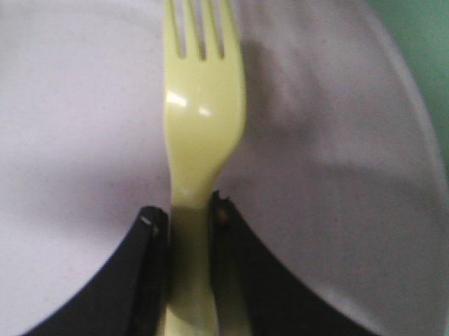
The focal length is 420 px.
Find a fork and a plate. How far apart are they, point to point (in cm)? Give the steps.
Fork: pixel (204, 83), depth: about 11.3 cm
Plate: pixel (50, 161), depth: about 14.5 cm
Gap in the image plane: about 5.7 cm
Depth gap = 14.5 - 11.3 = 3.2 cm
Distance = sqrt(gap in the image plane^2 + depth gap^2) = sqrt(5.7^2 + 3.2^2) = 6.5 cm
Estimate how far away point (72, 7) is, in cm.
14.0
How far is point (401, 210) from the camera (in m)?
0.130
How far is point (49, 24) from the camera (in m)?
0.140
